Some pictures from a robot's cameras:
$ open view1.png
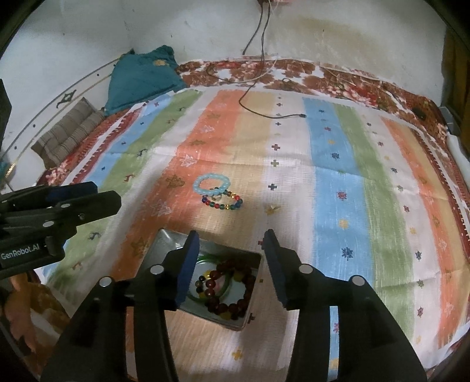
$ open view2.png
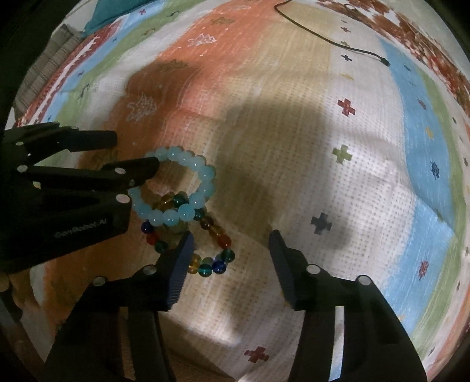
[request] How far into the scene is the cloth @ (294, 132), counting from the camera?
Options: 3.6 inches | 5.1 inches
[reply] 5.1 inches
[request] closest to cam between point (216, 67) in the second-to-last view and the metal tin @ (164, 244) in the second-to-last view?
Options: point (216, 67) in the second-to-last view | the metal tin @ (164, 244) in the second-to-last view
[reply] the metal tin @ (164, 244) in the second-to-last view
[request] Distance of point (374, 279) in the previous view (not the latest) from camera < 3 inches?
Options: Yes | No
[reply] No
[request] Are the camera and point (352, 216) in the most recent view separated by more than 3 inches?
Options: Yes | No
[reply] Yes
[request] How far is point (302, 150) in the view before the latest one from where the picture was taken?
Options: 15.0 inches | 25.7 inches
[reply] 15.0 inches
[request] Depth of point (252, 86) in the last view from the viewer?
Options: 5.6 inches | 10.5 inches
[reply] 5.6 inches
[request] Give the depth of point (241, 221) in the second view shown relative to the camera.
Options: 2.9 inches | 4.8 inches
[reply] 4.8 inches
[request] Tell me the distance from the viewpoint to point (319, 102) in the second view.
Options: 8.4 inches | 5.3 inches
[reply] 5.3 inches
